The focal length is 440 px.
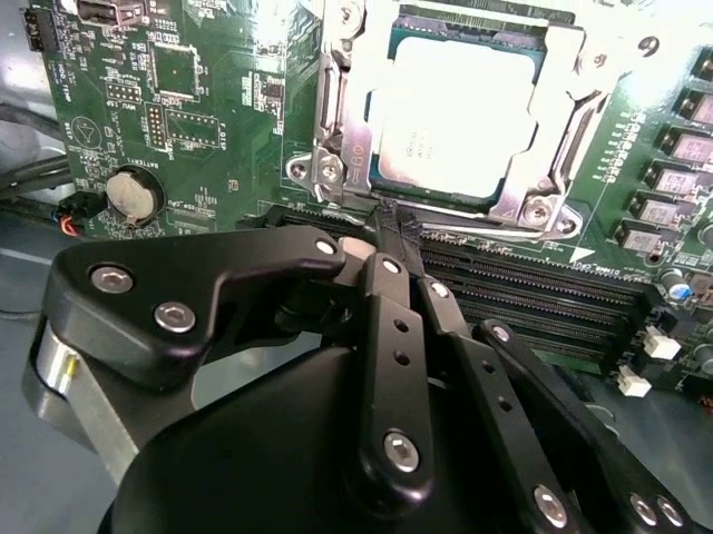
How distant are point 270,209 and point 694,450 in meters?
0.177

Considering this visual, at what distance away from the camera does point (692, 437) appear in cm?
16.2

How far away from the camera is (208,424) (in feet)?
0.203

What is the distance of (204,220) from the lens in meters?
0.178

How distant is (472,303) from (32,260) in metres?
0.194

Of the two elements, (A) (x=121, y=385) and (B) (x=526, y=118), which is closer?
(A) (x=121, y=385)

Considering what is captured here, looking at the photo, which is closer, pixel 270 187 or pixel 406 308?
pixel 406 308

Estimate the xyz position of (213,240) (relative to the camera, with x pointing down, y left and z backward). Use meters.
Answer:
(-0.005, 0.030, -0.093)

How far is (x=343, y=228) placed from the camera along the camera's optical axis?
0.537 feet

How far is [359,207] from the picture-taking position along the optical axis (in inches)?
6.23

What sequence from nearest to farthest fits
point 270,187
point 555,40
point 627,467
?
point 627,467 → point 555,40 → point 270,187

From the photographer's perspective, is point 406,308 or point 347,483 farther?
point 406,308

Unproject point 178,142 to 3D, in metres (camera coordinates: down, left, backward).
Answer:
(-0.045, 0.065, -0.162)

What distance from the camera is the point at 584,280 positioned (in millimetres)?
157

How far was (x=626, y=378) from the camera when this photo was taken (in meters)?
0.158

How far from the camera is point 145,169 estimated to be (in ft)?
0.561

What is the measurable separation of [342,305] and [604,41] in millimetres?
98

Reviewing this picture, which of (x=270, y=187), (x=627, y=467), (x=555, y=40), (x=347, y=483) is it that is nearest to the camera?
(x=347, y=483)

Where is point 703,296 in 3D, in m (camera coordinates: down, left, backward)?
(0.011, -0.122, -0.152)

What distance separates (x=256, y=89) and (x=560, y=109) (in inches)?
3.71

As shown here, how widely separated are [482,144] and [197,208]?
0.111 m

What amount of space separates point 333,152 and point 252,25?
0.150 feet

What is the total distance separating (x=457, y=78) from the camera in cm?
12.4
